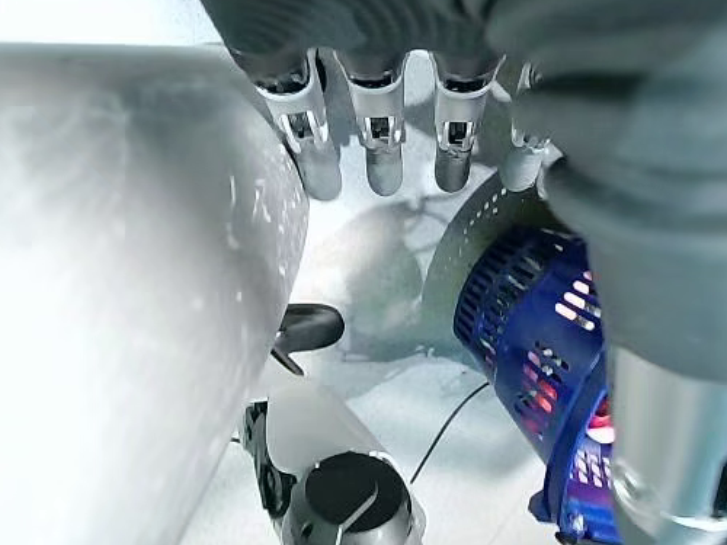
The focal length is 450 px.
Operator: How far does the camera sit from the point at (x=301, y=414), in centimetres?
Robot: 37.6 centimetres
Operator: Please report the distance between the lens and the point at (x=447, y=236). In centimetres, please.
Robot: 67.2 centimetres
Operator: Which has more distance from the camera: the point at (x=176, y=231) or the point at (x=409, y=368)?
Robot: the point at (x=409, y=368)
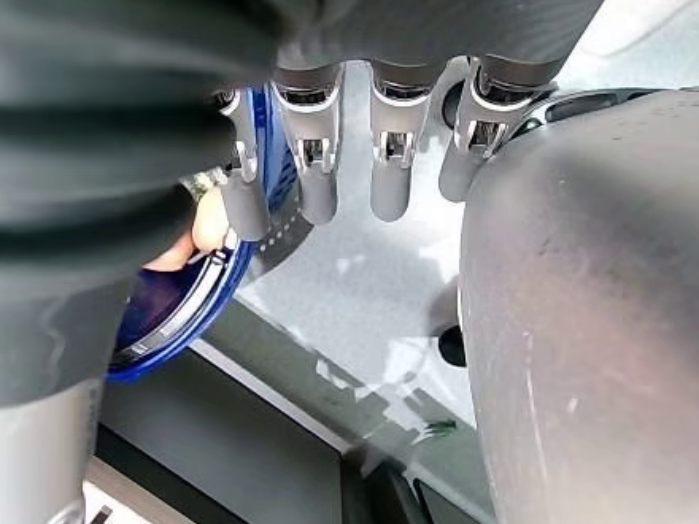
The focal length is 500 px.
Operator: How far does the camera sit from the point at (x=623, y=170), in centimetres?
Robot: 11.0 centimetres
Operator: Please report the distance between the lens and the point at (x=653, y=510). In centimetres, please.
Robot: 6.5 centimetres
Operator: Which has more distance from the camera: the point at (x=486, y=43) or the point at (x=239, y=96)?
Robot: the point at (x=239, y=96)
